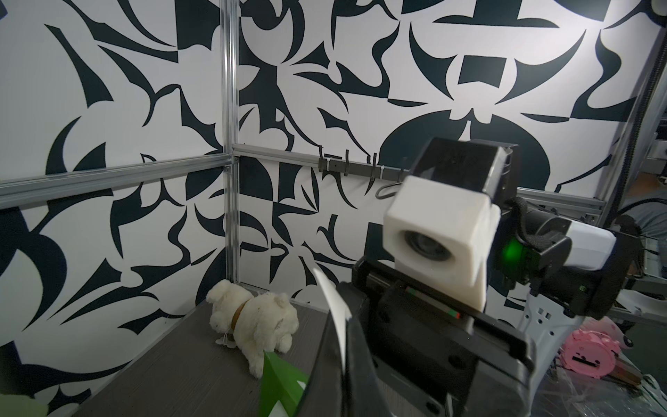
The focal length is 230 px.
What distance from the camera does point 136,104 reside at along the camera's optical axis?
49.0 cm

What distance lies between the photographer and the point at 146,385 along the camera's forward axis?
1.651 ft

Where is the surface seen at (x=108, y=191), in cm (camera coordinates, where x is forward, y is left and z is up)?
(47.4, 47.1, 1.7)

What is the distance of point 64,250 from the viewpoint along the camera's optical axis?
42.4cm

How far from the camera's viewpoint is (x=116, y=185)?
1.502 feet

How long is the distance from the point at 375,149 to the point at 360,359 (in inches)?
25.00

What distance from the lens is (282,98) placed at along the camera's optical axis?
70.3 cm

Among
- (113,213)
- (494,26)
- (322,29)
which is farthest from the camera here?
(322,29)

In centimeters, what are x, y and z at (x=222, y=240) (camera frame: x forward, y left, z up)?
(83.6, 42.0, -13.4)

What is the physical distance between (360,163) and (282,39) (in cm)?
39.7

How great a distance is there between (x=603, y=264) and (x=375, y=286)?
14.87 inches

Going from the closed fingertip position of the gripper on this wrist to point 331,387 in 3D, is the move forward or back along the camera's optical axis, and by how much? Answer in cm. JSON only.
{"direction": "back", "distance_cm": 3.3}

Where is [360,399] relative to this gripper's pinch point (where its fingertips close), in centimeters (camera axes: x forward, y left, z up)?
(-3.7, -0.5, 0.4)

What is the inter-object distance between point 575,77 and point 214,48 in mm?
905

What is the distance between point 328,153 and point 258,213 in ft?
1.078

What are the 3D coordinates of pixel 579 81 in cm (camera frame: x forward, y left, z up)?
(51.9, -53.5, 25.0)

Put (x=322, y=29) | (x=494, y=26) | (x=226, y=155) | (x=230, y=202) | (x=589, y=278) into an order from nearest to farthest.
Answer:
(x=589, y=278)
(x=494, y=26)
(x=322, y=29)
(x=226, y=155)
(x=230, y=202)

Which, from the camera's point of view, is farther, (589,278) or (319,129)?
(319,129)

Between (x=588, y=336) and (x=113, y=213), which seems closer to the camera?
(x=113, y=213)

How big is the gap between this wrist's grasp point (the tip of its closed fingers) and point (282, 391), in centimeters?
27.7

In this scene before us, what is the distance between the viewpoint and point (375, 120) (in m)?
0.653

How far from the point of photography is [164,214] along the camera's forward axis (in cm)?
60.4

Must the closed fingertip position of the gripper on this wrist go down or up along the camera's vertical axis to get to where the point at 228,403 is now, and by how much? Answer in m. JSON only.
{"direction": "down", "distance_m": 0.348}

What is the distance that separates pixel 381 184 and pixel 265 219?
421mm

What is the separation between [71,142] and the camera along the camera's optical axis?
15.91 inches

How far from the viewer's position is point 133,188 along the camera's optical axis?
51.9 cm
